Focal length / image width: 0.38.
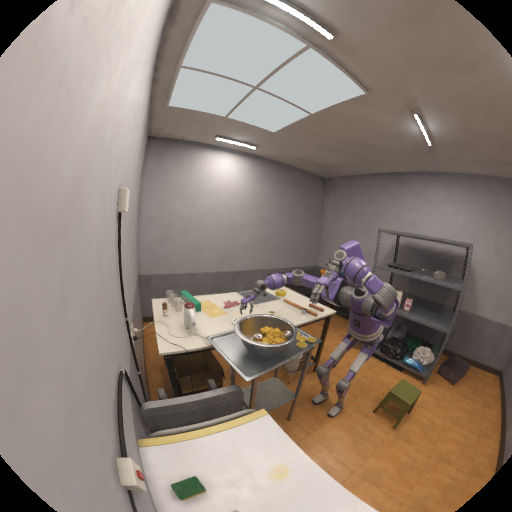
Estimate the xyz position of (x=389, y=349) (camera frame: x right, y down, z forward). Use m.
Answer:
(1.587, 1.112, 1.758)

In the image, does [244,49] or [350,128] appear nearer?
[244,49]

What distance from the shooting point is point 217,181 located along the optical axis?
262.2 cm

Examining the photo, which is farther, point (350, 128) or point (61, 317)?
point (350, 128)

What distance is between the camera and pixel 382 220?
271.9cm

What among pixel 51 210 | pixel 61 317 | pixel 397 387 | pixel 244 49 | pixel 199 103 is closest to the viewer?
pixel 51 210

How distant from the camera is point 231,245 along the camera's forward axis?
2.926 m

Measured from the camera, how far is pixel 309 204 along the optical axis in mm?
3595

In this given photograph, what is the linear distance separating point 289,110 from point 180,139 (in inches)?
62.29

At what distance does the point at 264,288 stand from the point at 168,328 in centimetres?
71.8

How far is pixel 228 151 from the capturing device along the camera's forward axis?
8.539 ft

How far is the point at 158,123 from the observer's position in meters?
1.688

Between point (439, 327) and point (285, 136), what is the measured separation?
109.20 inches

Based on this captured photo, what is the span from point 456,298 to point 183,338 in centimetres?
310.3

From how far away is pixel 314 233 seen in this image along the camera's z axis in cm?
379.8

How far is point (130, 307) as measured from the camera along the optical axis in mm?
1238

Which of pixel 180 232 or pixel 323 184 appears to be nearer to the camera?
pixel 180 232

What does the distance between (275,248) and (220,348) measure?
252.9cm

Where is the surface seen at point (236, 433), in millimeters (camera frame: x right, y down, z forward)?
(-75, 686, 533)

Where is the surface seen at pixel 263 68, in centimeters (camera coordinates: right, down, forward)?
(5.0, -125.8, 88.1)

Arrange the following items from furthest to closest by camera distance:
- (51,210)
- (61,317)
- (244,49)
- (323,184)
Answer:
(323,184) → (244,49) → (61,317) → (51,210)

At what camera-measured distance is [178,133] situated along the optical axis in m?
2.023

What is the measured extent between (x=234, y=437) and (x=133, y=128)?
5.242ft
